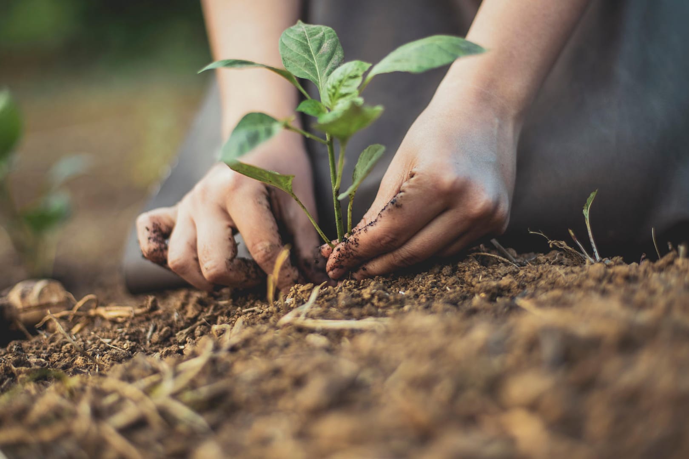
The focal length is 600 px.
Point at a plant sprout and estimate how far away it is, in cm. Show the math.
Pixel: (331, 105)
Edges: (236, 171), (447, 35)
Size in pixels = sqrt((447 - 236)**2 + (171 - 35)**2) = 251 px
Physical size ~ 14.5 cm
Distance = focal length * physical size / size in pixels = 600 * 14.5 / 251 = 34.7 cm
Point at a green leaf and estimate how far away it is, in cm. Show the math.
Pixel: (425, 54)
Edges: (366, 77), (477, 45)
Size in pixels = sqrt((477 - 366)**2 + (77 - 45)**2) = 116 px
Physical size ~ 6.0 cm
Distance = focal length * physical size / size in pixels = 600 * 6.0 / 116 = 31.0 cm
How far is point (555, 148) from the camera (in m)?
0.511
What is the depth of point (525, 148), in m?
0.515
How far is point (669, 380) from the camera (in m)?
0.222
